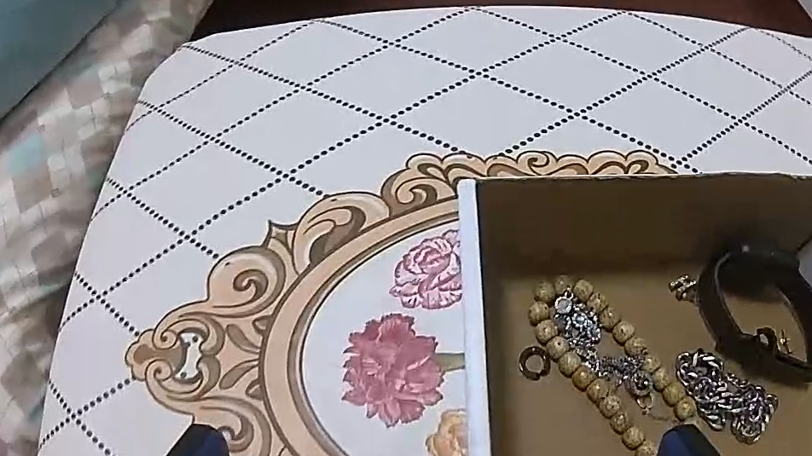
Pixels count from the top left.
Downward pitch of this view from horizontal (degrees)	59
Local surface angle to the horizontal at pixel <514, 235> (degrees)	86
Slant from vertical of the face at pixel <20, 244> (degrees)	34
